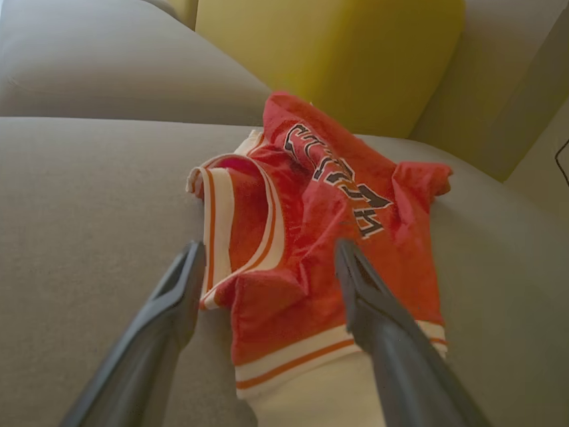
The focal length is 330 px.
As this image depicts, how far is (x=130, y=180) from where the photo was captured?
27.0 cm

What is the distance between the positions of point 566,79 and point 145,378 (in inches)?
44.00

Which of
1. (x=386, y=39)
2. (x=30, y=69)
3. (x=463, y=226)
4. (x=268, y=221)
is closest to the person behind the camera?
(x=268, y=221)

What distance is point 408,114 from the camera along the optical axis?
32.42 inches

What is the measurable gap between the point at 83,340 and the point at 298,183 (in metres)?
0.201

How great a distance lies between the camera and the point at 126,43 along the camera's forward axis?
0.670 m

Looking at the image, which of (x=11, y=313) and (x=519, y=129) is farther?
(x=519, y=129)

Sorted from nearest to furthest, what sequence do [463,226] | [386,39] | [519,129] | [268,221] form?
[268,221] < [463,226] < [386,39] < [519,129]

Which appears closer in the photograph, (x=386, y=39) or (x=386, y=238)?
(x=386, y=238)

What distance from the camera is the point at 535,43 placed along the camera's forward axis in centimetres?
64.4

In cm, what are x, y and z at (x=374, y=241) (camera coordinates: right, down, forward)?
(6.8, 2.2, 25.7)

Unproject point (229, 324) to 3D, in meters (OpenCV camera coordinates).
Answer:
(-0.033, 0.066, 0.197)

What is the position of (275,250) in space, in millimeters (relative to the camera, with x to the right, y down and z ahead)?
(-6, 26, 231)

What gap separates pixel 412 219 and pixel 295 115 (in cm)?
17.1

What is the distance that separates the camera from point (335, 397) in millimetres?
179

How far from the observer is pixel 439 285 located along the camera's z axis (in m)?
0.292

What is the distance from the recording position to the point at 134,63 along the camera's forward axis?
588 millimetres

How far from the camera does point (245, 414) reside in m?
0.167

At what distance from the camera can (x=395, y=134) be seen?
0.851 meters

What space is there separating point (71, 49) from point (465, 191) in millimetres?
713

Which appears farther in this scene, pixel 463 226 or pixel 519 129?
pixel 519 129

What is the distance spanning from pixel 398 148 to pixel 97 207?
1.614 feet

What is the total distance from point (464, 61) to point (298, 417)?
33.18 inches
